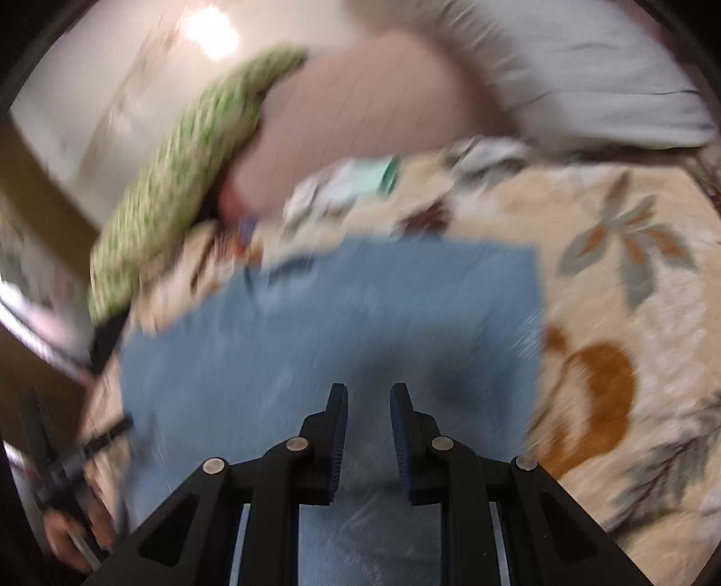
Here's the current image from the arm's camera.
Depth estimate for pixel (x=398, y=355), please.
=> 18.4cm
Compare the depth of pixel (x=271, y=252) and pixel (x=254, y=206). Which is farther?
=> pixel (x=254, y=206)
Camera distance of pixel (x=516, y=441)?
=> 11.7cm
